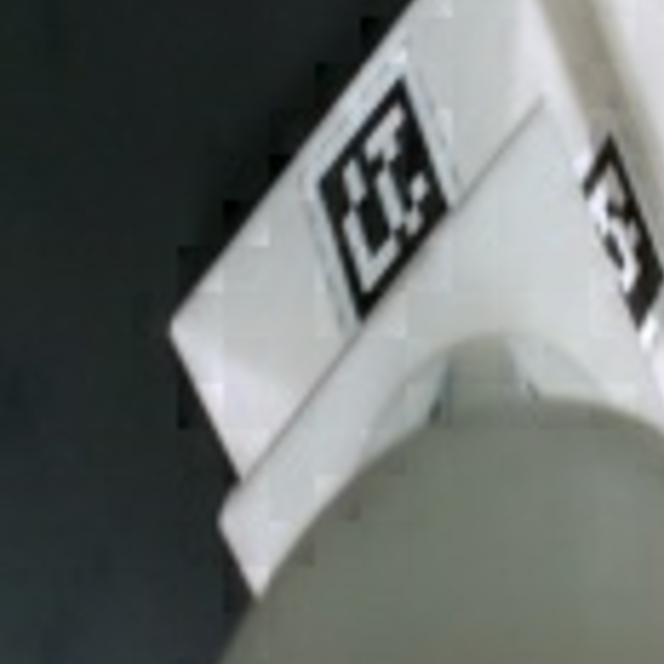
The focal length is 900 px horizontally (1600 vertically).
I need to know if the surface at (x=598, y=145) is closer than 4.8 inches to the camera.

Nope.

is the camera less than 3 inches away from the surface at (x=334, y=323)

Nope.

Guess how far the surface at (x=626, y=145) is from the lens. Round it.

About 6 inches.

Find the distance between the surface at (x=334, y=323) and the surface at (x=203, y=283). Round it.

About 1 inch.

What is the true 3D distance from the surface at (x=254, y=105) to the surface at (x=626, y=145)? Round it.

About 3 inches.

